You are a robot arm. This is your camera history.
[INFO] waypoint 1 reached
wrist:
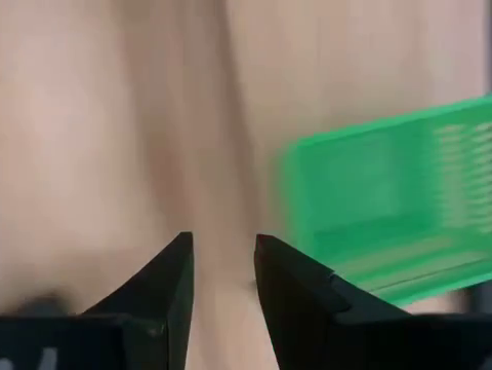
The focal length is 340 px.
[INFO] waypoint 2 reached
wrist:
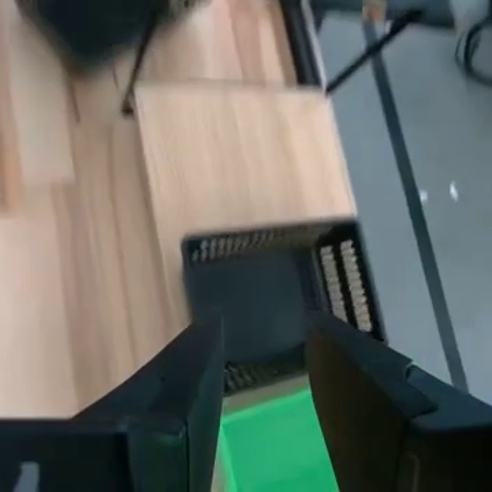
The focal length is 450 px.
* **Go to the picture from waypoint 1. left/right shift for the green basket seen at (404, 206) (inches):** 6 right
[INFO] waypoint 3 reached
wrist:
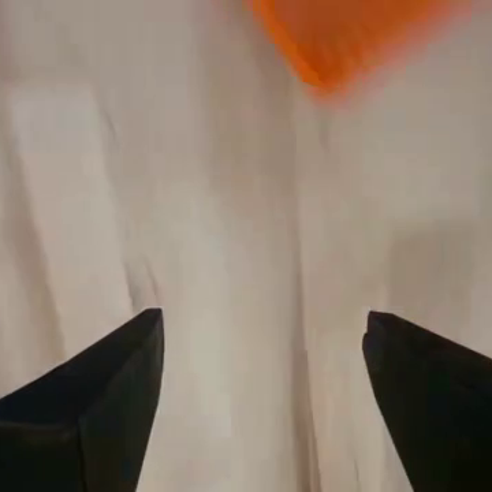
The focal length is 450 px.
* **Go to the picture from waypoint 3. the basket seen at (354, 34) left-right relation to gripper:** right
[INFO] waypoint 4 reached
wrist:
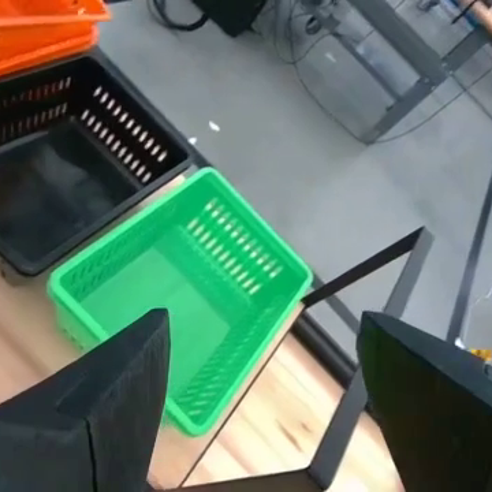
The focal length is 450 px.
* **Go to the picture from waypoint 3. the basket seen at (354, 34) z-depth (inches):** 8
